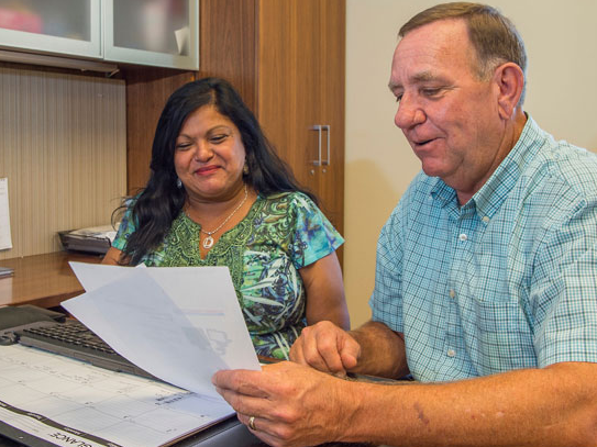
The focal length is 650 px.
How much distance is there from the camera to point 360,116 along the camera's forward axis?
304 cm

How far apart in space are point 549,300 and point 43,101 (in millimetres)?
2070

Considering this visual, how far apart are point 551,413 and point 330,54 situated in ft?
7.75

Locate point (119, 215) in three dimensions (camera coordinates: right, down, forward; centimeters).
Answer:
(-69, -3, 247)

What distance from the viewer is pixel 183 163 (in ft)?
5.84

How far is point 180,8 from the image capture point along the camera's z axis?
8.43ft

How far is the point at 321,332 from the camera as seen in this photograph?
105 cm

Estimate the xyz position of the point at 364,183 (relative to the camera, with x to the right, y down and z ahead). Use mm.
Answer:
(304, -186, 3071)

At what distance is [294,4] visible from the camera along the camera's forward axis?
2686 millimetres

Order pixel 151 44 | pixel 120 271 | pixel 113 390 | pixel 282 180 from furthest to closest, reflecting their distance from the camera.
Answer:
1. pixel 151 44
2. pixel 282 180
3. pixel 113 390
4. pixel 120 271

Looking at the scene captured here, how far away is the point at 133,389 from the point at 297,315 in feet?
2.64

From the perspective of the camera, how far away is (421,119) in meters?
1.06

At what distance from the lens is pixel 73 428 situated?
797 millimetres

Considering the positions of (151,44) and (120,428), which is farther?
(151,44)

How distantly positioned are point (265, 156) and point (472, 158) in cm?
88

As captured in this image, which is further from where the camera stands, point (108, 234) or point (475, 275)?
point (108, 234)

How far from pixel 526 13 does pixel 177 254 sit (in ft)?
5.78

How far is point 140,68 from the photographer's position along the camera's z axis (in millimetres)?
2556

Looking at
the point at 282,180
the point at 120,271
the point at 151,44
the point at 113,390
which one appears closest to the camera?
the point at 120,271

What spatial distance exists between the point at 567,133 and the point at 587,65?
263 millimetres

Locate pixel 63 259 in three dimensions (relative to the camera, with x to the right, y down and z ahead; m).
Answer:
(-0.89, 0.14, 2.40)

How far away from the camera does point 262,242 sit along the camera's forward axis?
1.69 m
